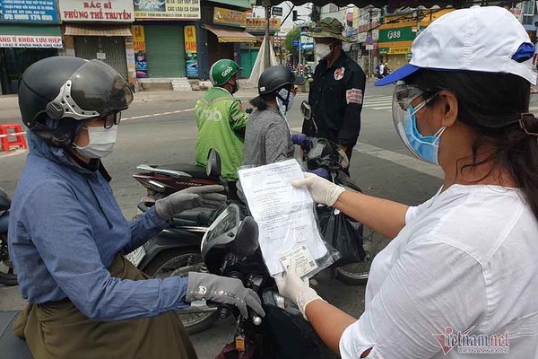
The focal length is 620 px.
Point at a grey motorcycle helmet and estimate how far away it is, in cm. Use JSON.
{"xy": [70, 96], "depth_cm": 160.8}
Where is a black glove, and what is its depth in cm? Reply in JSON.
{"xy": [222, 293], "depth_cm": 158.2}
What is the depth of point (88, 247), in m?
1.52
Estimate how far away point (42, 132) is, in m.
1.62
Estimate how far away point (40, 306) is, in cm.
165.1
